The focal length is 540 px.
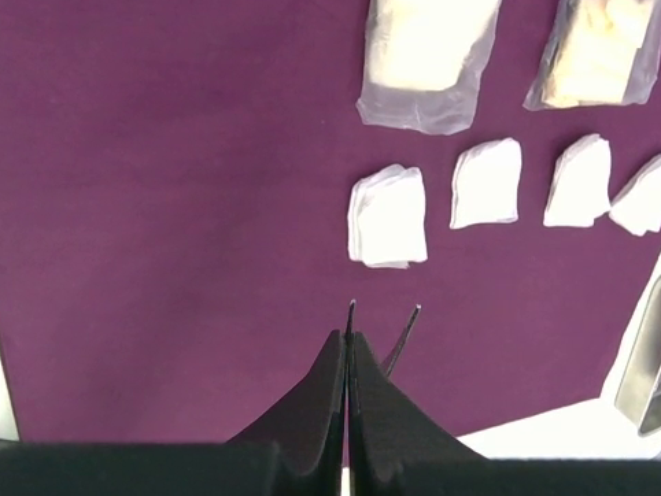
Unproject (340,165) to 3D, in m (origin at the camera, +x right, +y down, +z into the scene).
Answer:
(0.007, -0.057, 0.371)

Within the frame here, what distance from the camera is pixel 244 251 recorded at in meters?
0.37

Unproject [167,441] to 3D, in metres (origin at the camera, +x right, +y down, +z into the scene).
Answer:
(-0.126, 0.151, 0.416)

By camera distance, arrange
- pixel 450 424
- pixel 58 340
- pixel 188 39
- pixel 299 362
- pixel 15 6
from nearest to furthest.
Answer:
pixel 15 6 → pixel 188 39 → pixel 58 340 → pixel 299 362 → pixel 450 424

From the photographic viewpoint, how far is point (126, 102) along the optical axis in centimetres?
30.3

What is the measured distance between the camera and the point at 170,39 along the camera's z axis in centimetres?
29.7

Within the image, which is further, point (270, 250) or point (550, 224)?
point (550, 224)

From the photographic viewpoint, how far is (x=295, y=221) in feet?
1.24

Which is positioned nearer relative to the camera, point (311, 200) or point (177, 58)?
point (177, 58)

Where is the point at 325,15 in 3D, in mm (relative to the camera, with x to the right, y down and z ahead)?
(-3, -139, 321)

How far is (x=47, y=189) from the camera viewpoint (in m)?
0.31

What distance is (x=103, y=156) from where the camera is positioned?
1.022ft

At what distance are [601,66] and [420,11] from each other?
163 mm

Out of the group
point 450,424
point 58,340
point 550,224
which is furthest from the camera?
point 450,424

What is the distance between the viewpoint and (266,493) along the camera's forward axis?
32mm

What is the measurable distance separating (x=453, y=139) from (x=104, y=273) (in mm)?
259

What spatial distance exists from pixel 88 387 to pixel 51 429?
0.140ft

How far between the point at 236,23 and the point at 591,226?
0.37 m

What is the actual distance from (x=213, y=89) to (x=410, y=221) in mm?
165

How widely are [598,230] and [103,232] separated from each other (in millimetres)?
434

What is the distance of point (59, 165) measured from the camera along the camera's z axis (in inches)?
11.99

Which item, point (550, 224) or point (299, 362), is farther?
point (550, 224)

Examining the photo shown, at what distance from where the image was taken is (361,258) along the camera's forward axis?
40.7 cm
